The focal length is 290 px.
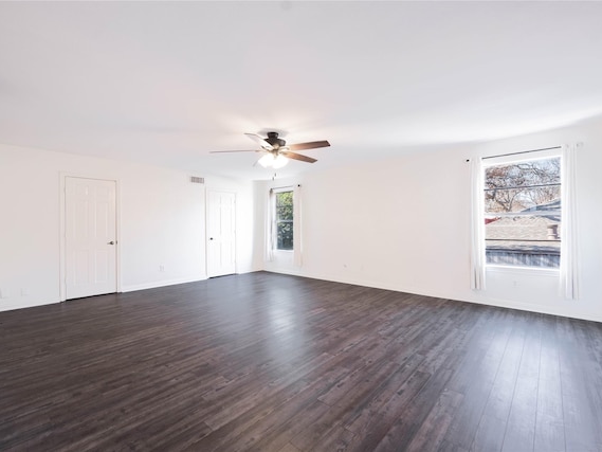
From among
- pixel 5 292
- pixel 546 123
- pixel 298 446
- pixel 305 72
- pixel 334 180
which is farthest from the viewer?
pixel 334 180

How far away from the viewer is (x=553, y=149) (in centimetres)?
395

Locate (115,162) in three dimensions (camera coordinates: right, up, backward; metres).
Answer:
(-3.53, 1.21, -5.44)

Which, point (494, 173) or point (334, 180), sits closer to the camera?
point (494, 173)

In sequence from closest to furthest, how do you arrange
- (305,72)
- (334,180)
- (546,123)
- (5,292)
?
(305,72) < (546,123) < (5,292) < (334,180)

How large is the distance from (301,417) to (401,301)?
130 inches

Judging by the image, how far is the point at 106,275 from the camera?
5370 mm

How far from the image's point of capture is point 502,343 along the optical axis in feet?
10.2

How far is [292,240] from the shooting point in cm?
768

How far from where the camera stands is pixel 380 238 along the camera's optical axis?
18.9 ft

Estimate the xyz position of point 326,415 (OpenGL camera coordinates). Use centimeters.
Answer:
(17, -129, -194)

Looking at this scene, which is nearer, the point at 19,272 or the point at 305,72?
the point at 305,72

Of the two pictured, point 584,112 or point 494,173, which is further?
point 494,173

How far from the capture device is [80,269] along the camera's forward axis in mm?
5080

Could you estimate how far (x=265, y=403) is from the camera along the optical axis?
2072 millimetres

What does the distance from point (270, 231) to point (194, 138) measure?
4.22 metres

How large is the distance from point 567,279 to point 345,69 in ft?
13.2

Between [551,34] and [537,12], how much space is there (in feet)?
1.05

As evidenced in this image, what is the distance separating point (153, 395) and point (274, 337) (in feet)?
4.51

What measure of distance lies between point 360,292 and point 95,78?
484 centimetres

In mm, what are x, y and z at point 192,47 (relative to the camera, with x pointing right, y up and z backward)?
(-757, 1243, -1983)

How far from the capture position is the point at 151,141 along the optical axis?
4.20 metres

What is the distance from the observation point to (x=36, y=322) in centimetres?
382
